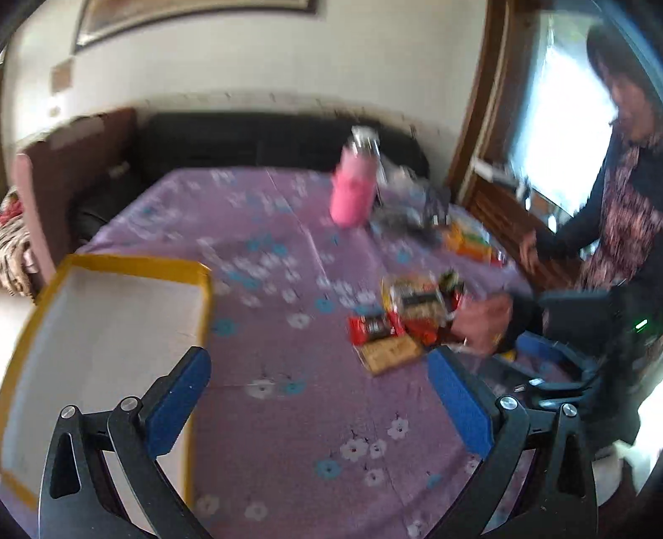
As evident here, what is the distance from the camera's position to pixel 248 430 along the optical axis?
183mm

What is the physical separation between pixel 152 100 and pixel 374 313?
6.271 ft

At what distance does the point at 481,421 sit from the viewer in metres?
0.062

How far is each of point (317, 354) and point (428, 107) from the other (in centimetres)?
188.9

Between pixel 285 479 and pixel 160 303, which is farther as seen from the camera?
pixel 160 303

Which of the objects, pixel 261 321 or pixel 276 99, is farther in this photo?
pixel 276 99

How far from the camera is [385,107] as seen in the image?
147.7cm

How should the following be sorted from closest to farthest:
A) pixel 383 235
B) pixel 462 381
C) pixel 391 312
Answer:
pixel 462 381
pixel 391 312
pixel 383 235

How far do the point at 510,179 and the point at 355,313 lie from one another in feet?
4.427

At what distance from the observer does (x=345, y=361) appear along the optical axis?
26.3 cm

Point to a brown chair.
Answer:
(68, 174)

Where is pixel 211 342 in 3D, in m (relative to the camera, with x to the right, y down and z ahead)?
(-0.126, 0.077, 0.243)

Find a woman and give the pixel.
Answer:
(624, 199)

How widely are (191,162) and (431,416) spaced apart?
156.0 cm

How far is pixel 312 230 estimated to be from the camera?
43.5cm

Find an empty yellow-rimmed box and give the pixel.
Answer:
[97, 329]

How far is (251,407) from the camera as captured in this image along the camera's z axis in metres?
0.201

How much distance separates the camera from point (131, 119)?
1.090 meters

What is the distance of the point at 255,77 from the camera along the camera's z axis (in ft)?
4.058

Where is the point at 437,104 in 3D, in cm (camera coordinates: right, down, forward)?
(77.8, -119.0, 147.3)
